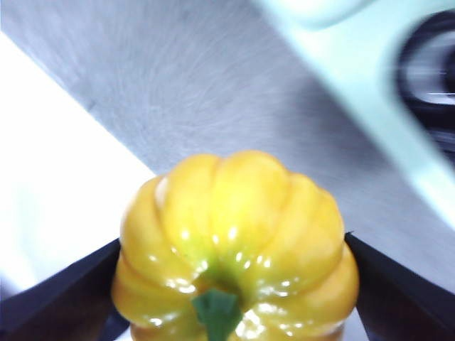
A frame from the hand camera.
Aiming the tool tip at the pumpkin seen at (x=234, y=245) without moving forward requires 0.1 centimeters left and 2.1 centimeters up.
The range from the camera to the pumpkin seen at (x=234, y=245) is 8.8 centimeters.
